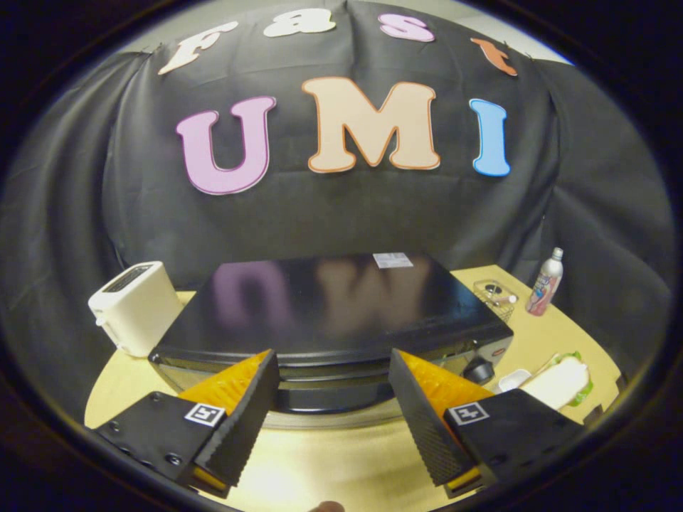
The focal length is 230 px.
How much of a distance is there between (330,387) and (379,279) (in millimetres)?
156

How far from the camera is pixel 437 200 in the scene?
0.614 meters

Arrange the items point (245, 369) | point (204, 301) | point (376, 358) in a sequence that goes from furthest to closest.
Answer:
point (204, 301) > point (376, 358) > point (245, 369)

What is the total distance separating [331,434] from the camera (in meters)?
0.219

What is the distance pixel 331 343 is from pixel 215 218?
55.3cm

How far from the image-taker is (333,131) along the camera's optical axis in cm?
49.9

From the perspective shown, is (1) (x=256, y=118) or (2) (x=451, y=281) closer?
(2) (x=451, y=281)

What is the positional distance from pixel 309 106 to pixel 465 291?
56.6 centimetres

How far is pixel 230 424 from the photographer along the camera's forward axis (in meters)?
0.055

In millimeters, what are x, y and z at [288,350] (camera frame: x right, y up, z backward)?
(-40, -82, -160)

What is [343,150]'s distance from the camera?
52.4cm

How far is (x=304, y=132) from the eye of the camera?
492 millimetres

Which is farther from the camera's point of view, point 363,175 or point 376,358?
point 363,175

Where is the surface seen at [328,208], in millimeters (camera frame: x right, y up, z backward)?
(-34, 142, -590)

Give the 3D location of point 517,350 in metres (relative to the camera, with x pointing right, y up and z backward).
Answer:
(0.347, -0.207, -0.323)

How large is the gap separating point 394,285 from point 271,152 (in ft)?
1.563

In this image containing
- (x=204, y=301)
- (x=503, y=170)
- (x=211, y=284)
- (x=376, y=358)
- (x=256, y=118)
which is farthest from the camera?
(x=503, y=170)

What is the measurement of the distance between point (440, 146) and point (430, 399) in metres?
0.675

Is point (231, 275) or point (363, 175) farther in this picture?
point (363, 175)

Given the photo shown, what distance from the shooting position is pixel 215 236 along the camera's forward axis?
0.584 metres

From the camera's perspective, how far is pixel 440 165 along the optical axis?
1.866ft

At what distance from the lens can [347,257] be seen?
33.8 cm

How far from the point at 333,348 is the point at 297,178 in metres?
0.498
